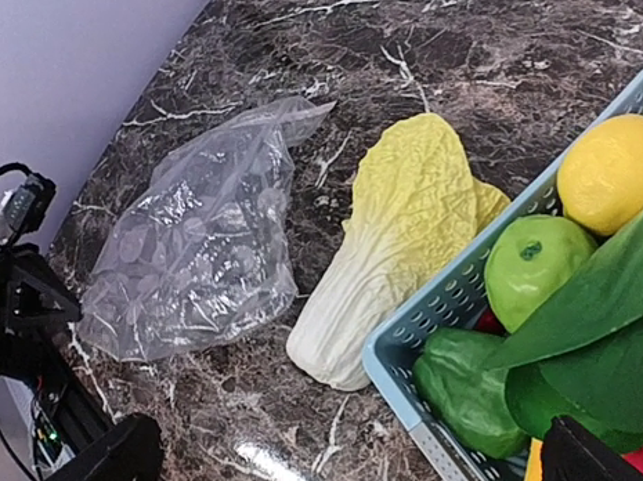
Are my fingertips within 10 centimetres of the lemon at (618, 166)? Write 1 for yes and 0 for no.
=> 0
